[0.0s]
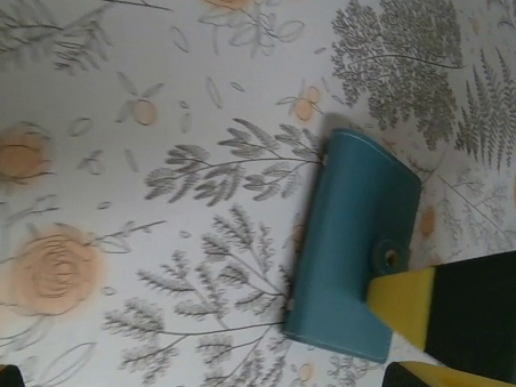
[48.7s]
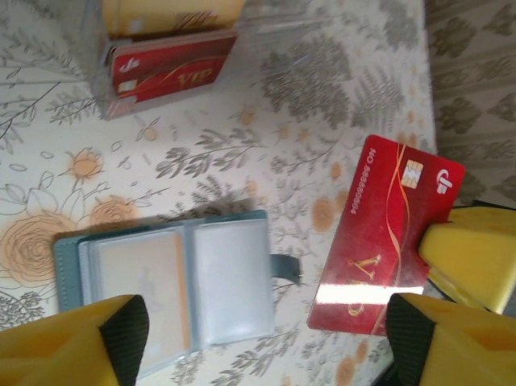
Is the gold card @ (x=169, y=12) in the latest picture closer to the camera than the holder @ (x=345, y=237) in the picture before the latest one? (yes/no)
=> yes
